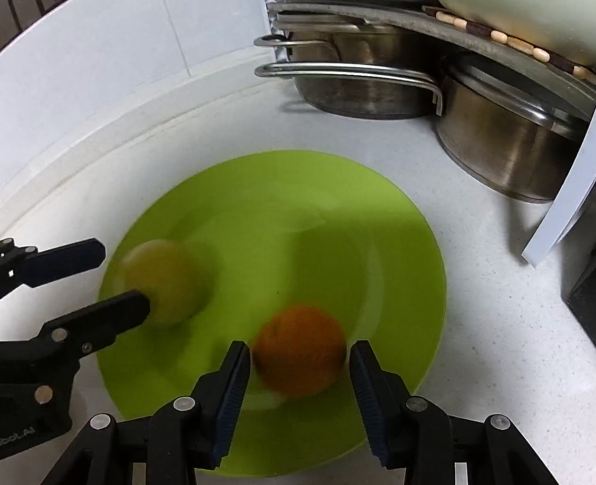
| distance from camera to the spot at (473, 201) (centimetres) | 19.9 |
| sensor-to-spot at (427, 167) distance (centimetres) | 22.8 |
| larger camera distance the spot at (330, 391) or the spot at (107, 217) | spot at (107, 217) |
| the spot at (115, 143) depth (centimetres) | 34.5 |
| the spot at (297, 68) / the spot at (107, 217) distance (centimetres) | 22.9 |
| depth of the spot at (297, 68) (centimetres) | 22.9 |
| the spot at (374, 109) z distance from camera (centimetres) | 27.2 |
